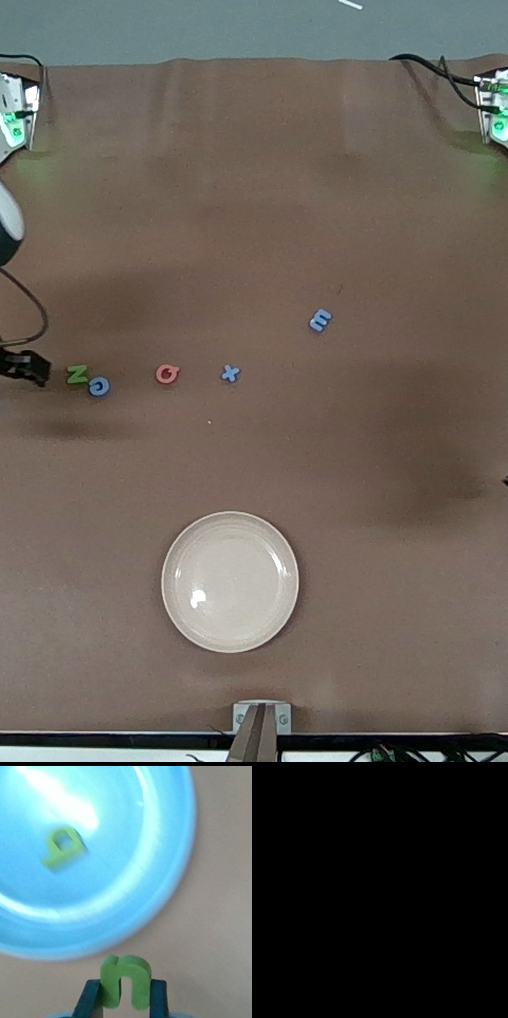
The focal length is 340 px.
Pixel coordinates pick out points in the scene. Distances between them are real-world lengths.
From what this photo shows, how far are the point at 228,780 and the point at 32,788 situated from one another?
0.469 feet

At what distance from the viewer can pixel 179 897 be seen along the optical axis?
0.803ft

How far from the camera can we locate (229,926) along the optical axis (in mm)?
244

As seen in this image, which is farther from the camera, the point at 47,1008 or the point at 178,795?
the point at 47,1008

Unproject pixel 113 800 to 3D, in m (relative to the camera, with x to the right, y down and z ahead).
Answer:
(-0.009, -0.066, 0.240)

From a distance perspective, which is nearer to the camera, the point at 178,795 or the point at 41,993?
the point at 178,795

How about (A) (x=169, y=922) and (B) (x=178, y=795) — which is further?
(A) (x=169, y=922)

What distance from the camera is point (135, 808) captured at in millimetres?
238

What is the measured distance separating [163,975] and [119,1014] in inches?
1.75

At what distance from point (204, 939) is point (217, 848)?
6.8 centimetres

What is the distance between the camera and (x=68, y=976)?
25.3 centimetres

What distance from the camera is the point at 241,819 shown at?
9.45 inches

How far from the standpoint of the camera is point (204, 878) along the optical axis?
24.3cm

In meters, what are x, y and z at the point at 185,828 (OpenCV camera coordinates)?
(0.040, -0.043, 0.222)

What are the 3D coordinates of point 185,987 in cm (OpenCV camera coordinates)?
(4.5, 7.1, 24.8)

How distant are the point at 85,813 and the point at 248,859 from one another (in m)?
0.124

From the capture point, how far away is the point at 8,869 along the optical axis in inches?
9.64

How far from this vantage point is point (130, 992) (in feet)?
0.819

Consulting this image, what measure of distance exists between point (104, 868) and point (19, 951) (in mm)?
82

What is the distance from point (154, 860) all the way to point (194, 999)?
10.8 centimetres

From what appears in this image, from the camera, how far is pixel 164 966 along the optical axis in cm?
24.8
